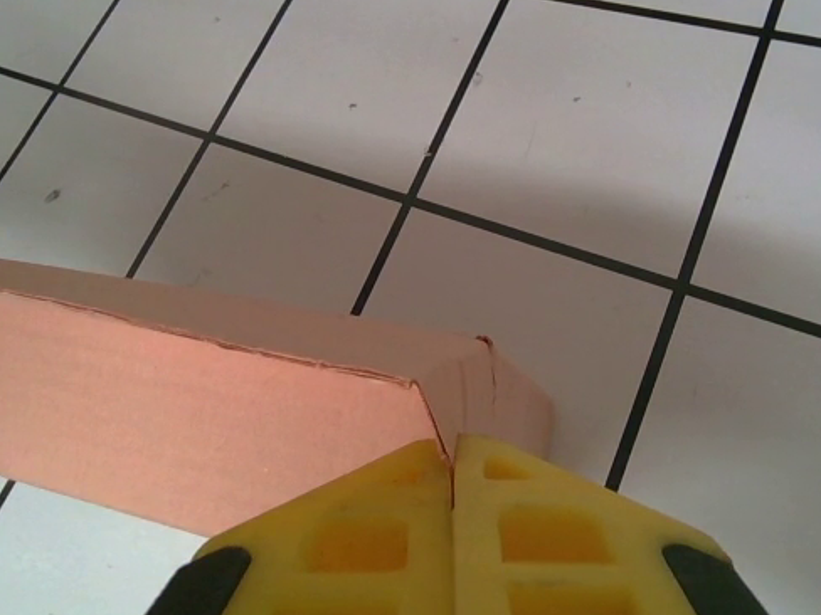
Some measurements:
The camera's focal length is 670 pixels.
(1) The gripper tips — how far from the dark grid @ column 678, row 286? Give it in inches.
Solution: Measured from the fingertips, the dark grid @ column 678, row 286 is 5.5 inches away.
(2) Estimate the distance between the fingertips and the paper box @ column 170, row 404. Give it in inches.
Solution: Right now, the paper box is 2.1 inches from the gripper tips.
